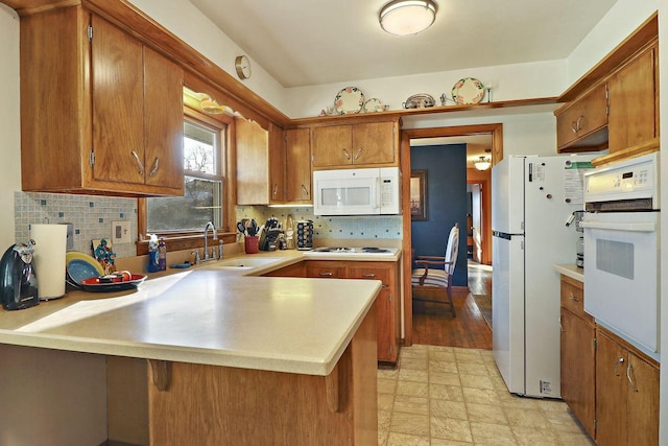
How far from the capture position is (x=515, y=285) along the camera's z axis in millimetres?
2373

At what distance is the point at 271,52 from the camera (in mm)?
2684

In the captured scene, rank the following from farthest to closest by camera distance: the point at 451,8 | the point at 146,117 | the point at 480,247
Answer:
the point at 480,247 > the point at 451,8 > the point at 146,117

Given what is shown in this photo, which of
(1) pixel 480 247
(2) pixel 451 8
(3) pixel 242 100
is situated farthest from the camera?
(1) pixel 480 247

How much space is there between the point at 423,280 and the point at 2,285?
370cm

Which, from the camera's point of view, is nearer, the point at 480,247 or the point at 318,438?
the point at 318,438

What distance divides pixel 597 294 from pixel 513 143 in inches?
72.5

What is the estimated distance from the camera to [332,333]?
2.98ft

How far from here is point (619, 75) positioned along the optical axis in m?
1.97

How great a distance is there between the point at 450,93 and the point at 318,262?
186cm

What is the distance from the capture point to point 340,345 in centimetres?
85

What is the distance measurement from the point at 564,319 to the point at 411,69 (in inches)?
88.1

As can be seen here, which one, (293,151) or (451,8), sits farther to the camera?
(293,151)

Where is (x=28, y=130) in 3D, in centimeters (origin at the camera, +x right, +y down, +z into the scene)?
(-128, -39, 146)

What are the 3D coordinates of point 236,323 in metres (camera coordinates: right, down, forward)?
(-0.28, 0.29, 1.01)

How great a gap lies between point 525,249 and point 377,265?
109 cm

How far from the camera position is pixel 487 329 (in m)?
3.82

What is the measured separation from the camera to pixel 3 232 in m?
1.37

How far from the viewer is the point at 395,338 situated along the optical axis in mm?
2898

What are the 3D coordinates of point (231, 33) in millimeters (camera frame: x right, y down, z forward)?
(-705, -1295, 2391)

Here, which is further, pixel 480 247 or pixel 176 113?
pixel 480 247

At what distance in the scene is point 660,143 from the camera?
1.19 metres

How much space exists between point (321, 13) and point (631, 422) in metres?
2.58
